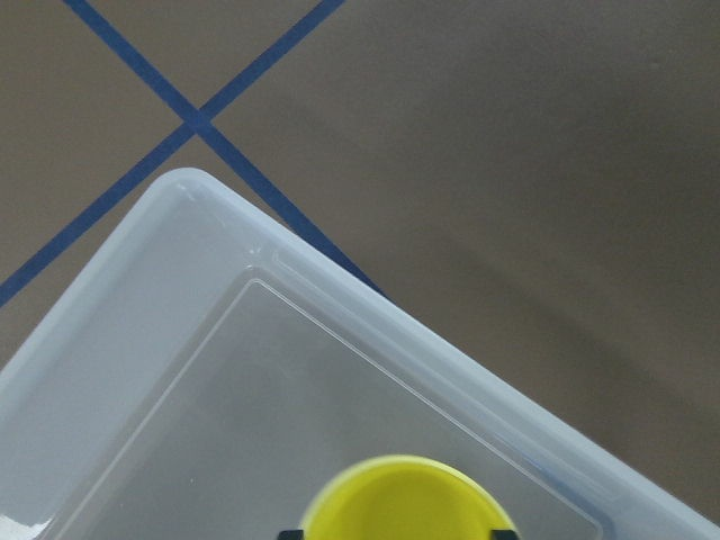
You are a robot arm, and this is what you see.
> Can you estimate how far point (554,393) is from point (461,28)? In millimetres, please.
Around 208 millimetres.
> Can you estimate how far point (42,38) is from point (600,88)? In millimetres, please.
Around 323 millimetres.
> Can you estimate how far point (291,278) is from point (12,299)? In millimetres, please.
Around 148 millimetres.
